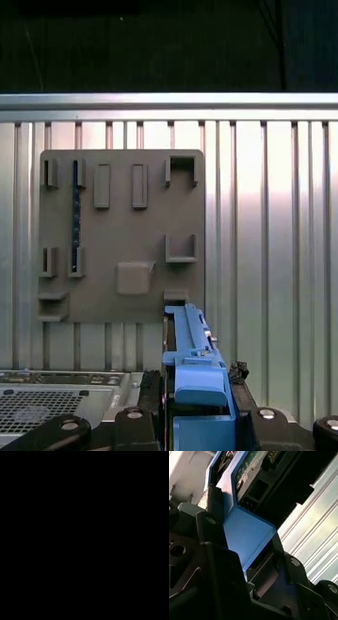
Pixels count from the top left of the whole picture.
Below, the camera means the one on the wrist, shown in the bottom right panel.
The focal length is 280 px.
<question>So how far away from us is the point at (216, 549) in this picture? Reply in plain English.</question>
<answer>9.4 cm.</answer>
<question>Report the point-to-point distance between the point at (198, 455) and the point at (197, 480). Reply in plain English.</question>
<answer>Around 4.2 cm.</answer>
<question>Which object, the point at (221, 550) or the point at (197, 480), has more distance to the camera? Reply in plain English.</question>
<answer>The point at (197, 480).</answer>
